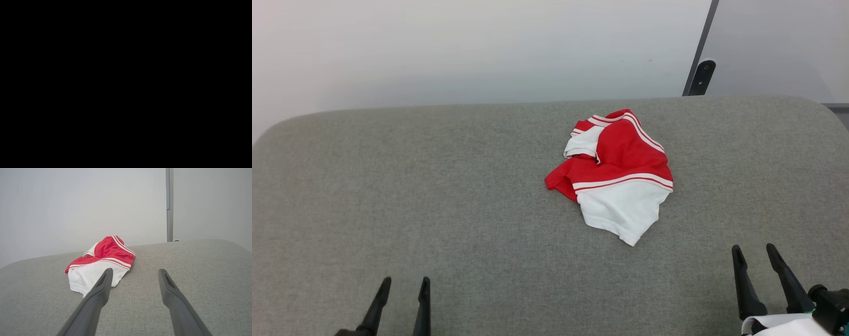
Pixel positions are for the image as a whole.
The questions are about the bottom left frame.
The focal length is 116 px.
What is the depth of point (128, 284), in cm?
27.0
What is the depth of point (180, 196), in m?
0.562
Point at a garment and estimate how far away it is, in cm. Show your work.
Location: (101, 263)
Edge pixels: (72, 290), (127, 248)
Span in pixels = sqrt((127 - 72)^2 + (290 - 248)^2) = 69 px
True span ≈ 18.5 cm
Depth = focal length * true span / span in pixels = 116 * 18.5 / 69 = 31.1 cm
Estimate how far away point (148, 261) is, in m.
0.342
